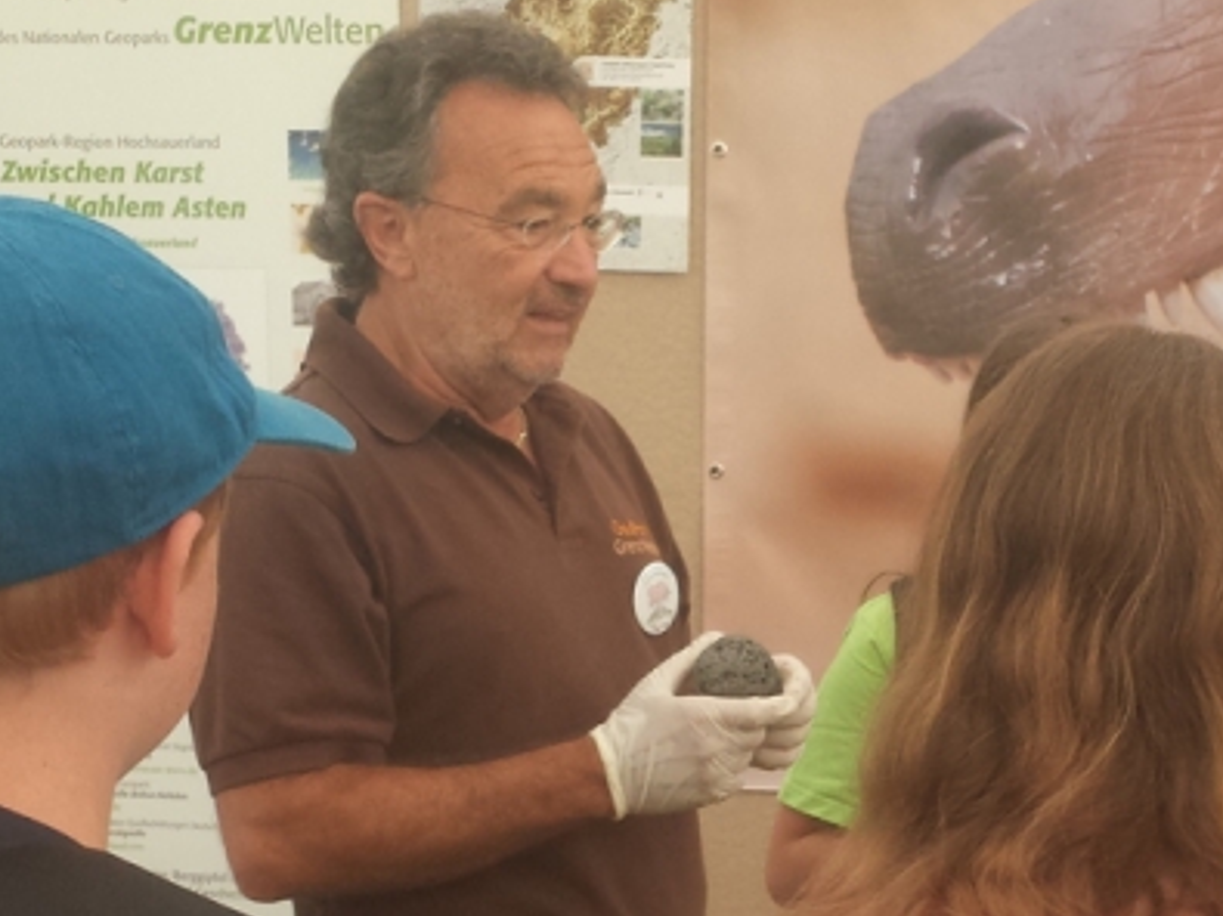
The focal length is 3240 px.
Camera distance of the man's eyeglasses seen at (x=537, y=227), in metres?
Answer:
The depth of the man's eyeglasses seen at (x=537, y=227) is 2.548 metres.
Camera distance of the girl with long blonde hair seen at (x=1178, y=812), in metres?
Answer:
The depth of the girl with long blonde hair seen at (x=1178, y=812) is 1.475 metres.
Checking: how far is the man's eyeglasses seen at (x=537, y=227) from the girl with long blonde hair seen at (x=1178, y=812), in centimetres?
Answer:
The vector from the man's eyeglasses seen at (x=537, y=227) to the girl with long blonde hair seen at (x=1178, y=812) has a length of 122.4 centimetres.
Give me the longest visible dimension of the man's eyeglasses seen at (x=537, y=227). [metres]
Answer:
Measured along its longest side, the man's eyeglasses seen at (x=537, y=227) is about 0.153 metres.
